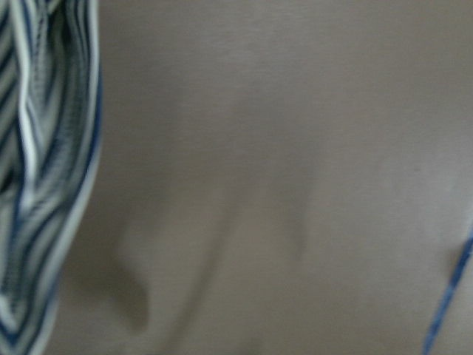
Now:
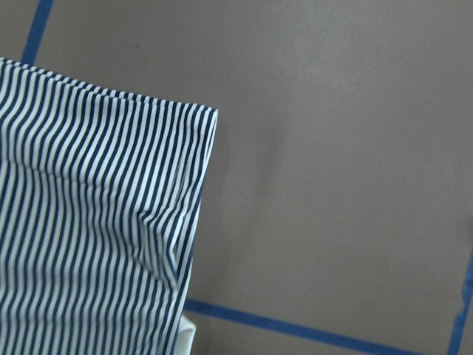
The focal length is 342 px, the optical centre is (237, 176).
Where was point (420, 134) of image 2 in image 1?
[427, 135]
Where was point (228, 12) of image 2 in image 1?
out of view
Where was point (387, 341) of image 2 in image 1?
out of view
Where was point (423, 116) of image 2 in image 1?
[436, 112]
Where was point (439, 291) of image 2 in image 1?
[408, 335]
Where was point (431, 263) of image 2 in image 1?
[407, 301]
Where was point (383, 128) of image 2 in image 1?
[390, 118]
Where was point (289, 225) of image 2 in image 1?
[248, 240]
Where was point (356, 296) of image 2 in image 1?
[318, 343]
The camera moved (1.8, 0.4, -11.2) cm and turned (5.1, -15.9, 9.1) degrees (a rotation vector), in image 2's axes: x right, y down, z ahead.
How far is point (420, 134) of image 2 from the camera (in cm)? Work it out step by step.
Match in image 1: (427, 135)
Lens distortion: small
Corrected for the turn = (427, 135) rotated by (-5.1, 15.9, -9.1) degrees = (565, 115)
Disparity in x = 565 - 420 = 145 px
Pixels from centre = 565 - 237 = 328 px
Depth = (focal length * move right - pixels from centre * move ahead) / disparity = (342 * 1.8 - 328 * (-11.2)) / 145 = (615.6 - (-3673.6)) / 145 = 4289.2 / 145 = 29.6 cm
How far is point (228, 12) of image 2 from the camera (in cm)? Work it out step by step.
Match in image 1: out of view, so can't triangulate
Estimated depth: about 27.6 cm
